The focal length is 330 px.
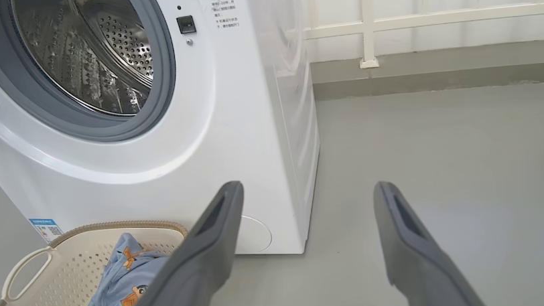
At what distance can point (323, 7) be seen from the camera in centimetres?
113.3

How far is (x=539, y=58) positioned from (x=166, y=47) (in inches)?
45.29

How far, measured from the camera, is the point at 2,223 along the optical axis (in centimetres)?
95.6

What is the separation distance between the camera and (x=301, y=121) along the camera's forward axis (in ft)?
2.08

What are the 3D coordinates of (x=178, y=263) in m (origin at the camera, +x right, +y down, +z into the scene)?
(-0.019, 0.023, 0.073)

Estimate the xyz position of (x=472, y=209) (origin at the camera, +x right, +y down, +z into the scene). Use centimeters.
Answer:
(40.1, 11.3, 63.6)

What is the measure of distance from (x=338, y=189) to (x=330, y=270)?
224 millimetres

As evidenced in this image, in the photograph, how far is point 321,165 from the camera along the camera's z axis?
2.861 feet

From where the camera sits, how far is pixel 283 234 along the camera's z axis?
583 millimetres

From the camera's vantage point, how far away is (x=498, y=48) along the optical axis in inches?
43.62

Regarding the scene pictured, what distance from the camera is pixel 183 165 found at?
535mm

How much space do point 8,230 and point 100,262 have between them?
0.46 meters

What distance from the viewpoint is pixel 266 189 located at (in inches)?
20.86

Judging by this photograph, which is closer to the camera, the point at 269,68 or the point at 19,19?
the point at 269,68

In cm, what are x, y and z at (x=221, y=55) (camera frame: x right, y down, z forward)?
(-6.2, -12.2, 41.7)

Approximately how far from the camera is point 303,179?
636mm

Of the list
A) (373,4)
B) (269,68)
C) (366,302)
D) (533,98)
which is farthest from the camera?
(373,4)

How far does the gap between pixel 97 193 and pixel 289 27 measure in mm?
450

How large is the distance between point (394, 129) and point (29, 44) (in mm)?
860

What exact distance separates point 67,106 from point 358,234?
57.0 centimetres

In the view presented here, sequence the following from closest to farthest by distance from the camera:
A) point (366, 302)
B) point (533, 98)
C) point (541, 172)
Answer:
point (366, 302), point (541, 172), point (533, 98)

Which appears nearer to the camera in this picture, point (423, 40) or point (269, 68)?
point (269, 68)
